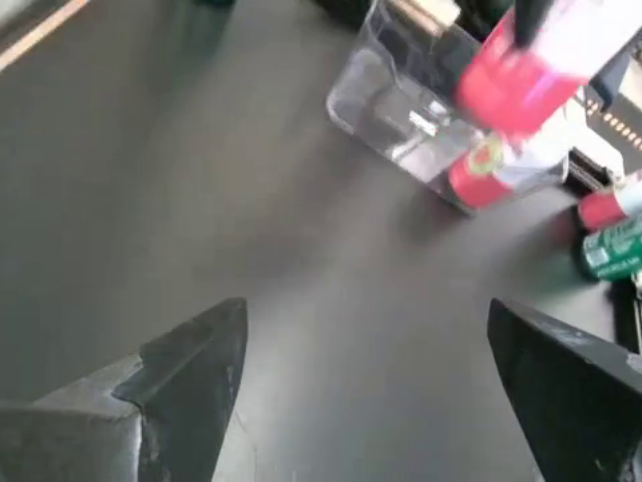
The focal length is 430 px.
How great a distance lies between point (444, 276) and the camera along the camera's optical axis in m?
0.456

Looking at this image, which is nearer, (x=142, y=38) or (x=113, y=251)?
(x=113, y=251)

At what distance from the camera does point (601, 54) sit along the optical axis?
0.768 feet

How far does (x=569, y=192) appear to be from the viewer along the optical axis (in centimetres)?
65.5

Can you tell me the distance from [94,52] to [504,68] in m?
0.330

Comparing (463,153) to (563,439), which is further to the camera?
(463,153)

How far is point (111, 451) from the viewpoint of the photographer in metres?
0.051

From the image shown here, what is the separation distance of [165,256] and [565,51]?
0.290 metres

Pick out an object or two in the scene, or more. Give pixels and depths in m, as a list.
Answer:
- held can (522, 72): 0.251 m

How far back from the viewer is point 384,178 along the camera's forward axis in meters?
0.475

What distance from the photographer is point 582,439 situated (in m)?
0.073

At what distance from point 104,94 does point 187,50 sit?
0.332ft

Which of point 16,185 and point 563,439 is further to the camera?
point 16,185

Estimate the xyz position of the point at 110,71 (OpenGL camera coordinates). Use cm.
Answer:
(-18.0, 14.4, -37.3)

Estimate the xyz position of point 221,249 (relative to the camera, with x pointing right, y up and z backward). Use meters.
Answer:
(-0.080, -0.007, -0.352)

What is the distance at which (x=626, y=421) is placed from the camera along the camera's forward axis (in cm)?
6.3

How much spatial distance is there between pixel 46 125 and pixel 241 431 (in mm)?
268

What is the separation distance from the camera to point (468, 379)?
0.413 metres
